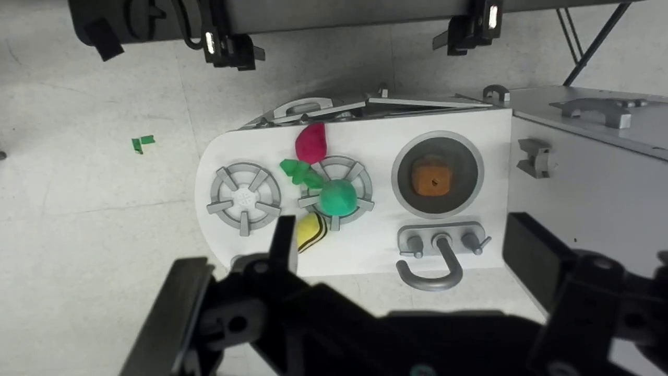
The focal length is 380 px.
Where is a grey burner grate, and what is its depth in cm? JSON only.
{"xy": [244, 179], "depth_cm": 72.8}
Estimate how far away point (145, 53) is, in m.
1.12
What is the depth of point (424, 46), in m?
1.06
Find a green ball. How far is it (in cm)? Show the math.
Pixel: (337, 194)
Opposite edges: (320, 198), (357, 198)
Apparent size = 357 − 320 = 37 px
Actual size ≈ 6.6 cm
Depth = focal length × actual size / apparent size = 380 × 6.6 / 37 = 67.8 cm
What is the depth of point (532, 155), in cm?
60.6
